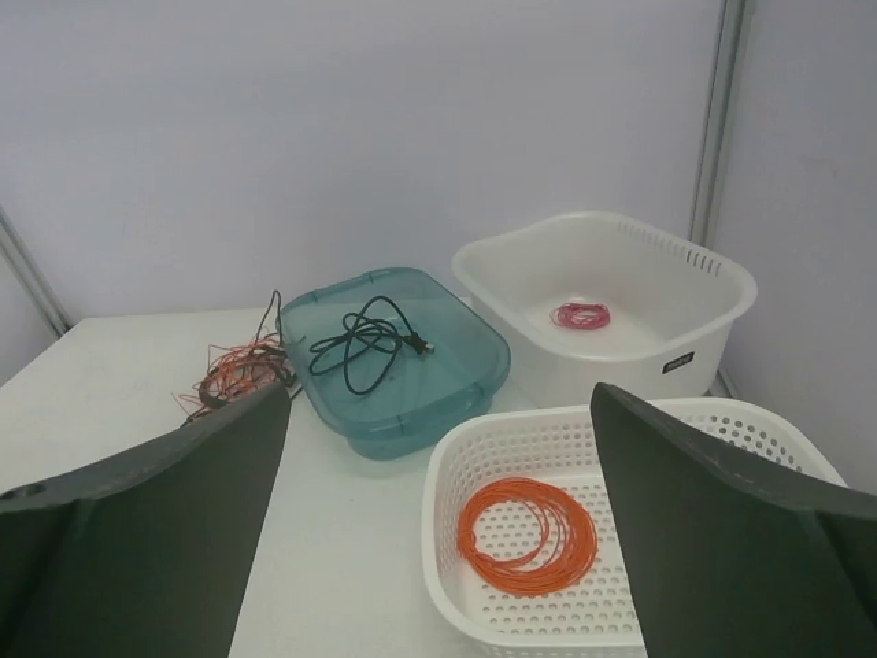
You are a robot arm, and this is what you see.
the orange coil camera depth = 500 millimetres
the orange coil physical width = 134 millimetres
